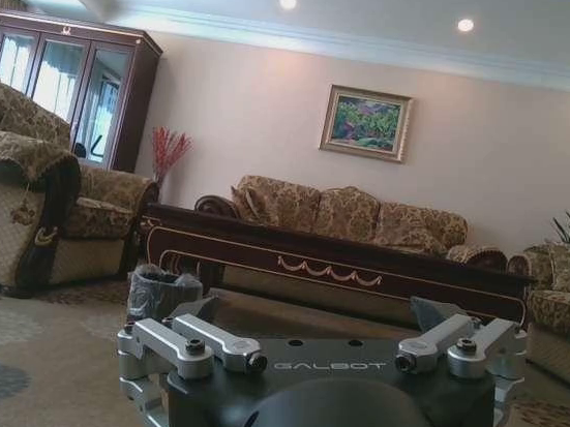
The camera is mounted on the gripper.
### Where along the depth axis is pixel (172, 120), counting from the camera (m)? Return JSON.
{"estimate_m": 4.14}

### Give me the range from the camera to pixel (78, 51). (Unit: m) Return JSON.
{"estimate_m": 3.88}

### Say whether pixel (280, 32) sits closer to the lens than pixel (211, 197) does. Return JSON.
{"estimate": false}

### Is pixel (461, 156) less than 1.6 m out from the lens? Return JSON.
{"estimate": false}

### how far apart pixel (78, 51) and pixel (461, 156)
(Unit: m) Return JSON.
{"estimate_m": 3.78}

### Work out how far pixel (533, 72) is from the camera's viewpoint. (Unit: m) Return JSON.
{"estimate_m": 3.76}

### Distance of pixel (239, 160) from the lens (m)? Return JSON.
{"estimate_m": 4.03}

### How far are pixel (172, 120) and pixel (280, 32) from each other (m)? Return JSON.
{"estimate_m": 1.41}

